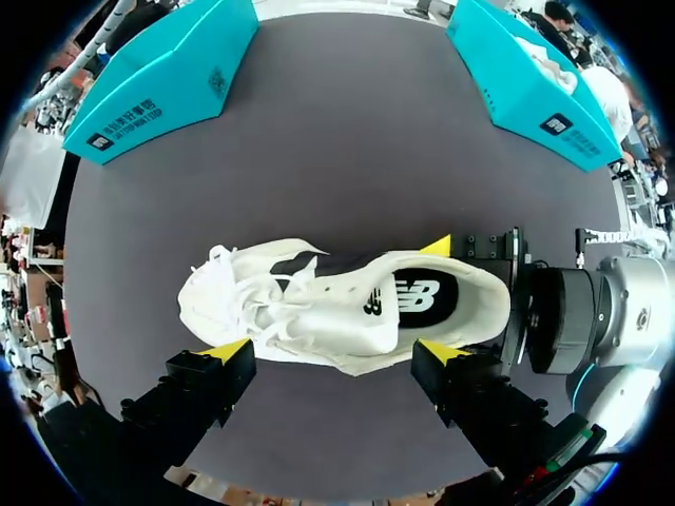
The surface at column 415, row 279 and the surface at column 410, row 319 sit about 0.037 meters from each other.
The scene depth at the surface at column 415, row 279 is 0.191 meters.
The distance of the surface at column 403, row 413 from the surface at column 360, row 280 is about 0.215 meters.
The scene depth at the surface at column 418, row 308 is 0.193 meters.
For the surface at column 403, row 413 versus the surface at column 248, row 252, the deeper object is the surface at column 403, row 413.
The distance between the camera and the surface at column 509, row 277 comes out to 0.148 meters.
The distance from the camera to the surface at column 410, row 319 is 0.192 meters.
